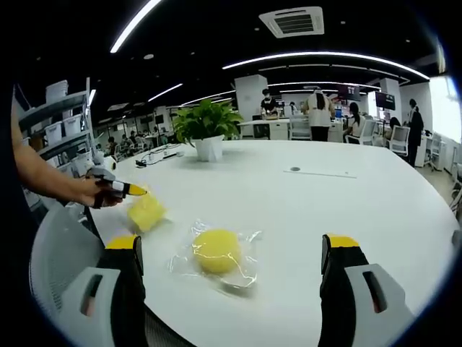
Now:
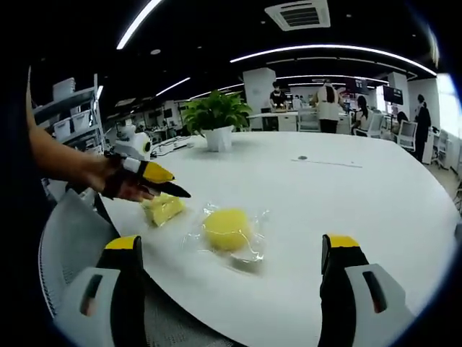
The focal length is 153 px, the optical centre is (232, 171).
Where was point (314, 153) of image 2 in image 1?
[307, 163]
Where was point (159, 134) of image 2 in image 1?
[151, 140]
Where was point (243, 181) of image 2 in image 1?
[233, 196]
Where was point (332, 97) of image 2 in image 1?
[322, 104]
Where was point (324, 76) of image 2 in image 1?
[316, 83]
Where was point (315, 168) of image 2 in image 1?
[308, 181]
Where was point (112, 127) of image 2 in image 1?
[104, 132]
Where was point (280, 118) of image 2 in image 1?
[271, 126]
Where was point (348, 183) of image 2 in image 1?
[343, 196]
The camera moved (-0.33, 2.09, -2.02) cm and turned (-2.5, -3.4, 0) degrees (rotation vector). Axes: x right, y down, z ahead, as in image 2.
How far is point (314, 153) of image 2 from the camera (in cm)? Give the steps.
In image 1: (307, 163)
Lens distortion: too large to triangulate
Depth ≈ 59.3 cm
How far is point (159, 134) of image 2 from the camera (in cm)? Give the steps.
In image 1: (151, 140)
Lens distortion: too large to triangulate
Depth ≈ 531.7 cm
